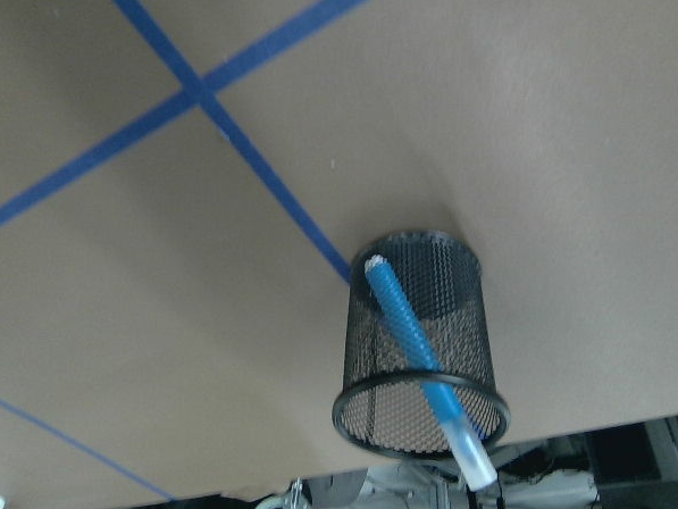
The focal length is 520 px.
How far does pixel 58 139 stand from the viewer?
0.278m

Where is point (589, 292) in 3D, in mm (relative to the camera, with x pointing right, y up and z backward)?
(159, -24, -335)

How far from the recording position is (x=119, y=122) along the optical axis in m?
0.269

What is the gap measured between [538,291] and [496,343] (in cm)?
5.9

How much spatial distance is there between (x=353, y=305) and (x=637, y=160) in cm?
16.9

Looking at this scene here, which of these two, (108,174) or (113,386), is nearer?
(108,174)

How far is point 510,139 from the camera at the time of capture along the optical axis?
0.263 metres

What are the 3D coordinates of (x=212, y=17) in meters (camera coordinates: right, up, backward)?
(-0.055, 0.104, -0.229)

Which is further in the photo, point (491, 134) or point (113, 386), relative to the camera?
point (113, 386)

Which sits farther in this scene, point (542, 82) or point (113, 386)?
point (113, 386)

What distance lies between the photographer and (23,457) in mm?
582

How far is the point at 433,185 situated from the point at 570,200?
0.075 metres

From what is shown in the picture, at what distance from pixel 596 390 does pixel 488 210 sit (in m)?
0.209

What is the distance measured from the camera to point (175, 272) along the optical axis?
34.7 cm

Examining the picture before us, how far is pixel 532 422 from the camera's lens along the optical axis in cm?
44.9

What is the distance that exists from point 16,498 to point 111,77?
2.167 ft

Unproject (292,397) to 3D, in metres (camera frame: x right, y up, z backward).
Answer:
(-0.040, -0.123, -0.449)

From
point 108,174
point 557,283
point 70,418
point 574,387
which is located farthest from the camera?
point 70,418

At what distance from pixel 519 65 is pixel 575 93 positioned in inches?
1.20

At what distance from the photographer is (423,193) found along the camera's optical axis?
0.946 feet

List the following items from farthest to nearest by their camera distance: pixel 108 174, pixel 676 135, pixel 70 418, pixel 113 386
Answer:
pixel 70 418 → pixel 113 386 → pixel 108 174 → pixel 676 135

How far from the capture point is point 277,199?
29.9 centimetres

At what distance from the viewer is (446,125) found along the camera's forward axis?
0.850ft
